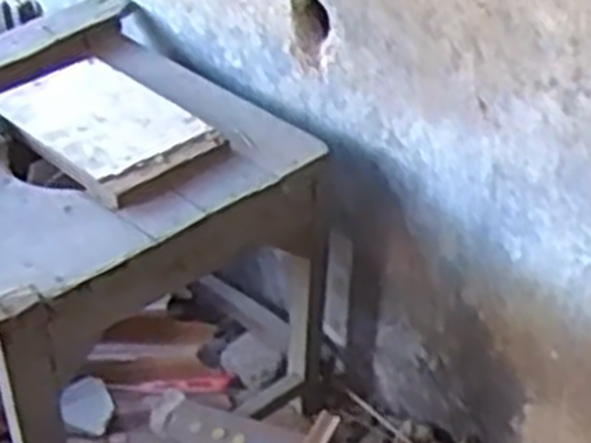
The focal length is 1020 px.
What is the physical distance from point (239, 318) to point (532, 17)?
696mm

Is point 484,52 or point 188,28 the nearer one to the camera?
point 484,52

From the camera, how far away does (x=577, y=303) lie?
3.499 feet

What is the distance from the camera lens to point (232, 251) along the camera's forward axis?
1.076 metres

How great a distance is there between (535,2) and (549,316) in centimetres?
35.4

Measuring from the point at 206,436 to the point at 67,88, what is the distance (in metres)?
0.453

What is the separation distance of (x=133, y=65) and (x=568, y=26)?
0.581 m

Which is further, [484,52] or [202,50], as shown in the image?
[202,50]

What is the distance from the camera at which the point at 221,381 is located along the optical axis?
145.1 cm

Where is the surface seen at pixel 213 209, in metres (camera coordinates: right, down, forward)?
(-0.086, -0.013, 1.079)

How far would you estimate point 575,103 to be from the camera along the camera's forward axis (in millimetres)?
945

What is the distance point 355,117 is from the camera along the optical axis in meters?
1.172

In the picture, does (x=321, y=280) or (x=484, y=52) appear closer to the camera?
(x=484, y=52)

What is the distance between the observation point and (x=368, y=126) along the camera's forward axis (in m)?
1.162

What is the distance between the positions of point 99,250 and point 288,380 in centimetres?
43.7

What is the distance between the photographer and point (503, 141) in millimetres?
1031

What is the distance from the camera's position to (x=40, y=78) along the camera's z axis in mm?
1251

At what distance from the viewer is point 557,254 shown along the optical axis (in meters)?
1.054

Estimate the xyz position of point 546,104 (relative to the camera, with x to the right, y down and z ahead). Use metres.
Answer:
(0.242, -0.112, 0.969)

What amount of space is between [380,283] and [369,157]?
183mm

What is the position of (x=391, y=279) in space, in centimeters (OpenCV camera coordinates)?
(12.1, 7.2, 126.7)
